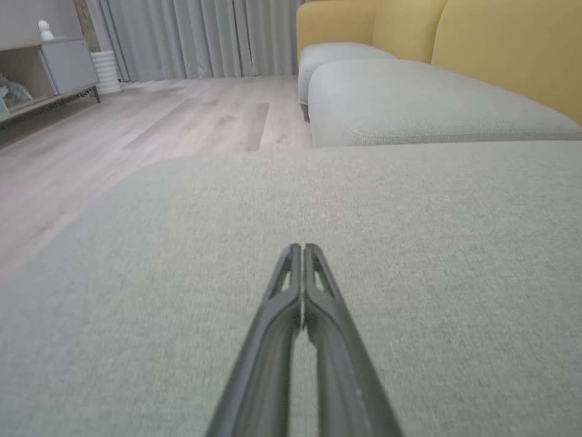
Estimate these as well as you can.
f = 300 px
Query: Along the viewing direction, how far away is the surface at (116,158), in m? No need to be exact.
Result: about 1.46m
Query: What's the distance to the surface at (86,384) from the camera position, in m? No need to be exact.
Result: about 0.16m
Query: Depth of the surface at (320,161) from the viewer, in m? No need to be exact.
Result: about 0.39m
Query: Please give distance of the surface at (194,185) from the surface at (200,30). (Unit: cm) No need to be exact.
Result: about 356cm
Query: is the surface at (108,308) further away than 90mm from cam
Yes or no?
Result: yes
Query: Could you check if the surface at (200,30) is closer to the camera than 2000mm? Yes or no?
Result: no
